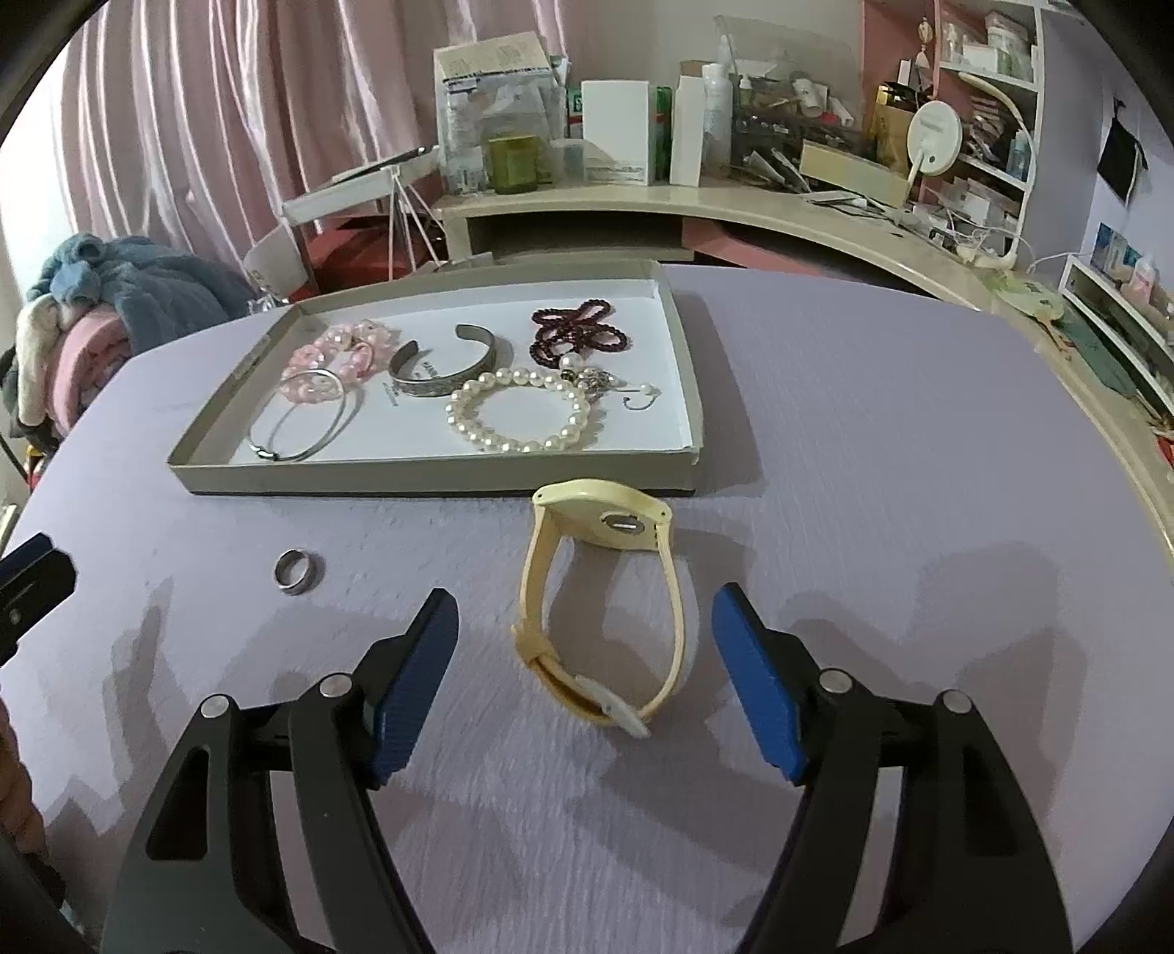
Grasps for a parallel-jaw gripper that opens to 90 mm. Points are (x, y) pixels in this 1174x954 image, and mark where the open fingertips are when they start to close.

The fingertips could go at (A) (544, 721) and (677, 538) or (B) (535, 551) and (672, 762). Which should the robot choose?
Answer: A

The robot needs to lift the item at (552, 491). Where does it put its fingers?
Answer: [[491, 609], [713, 634]]

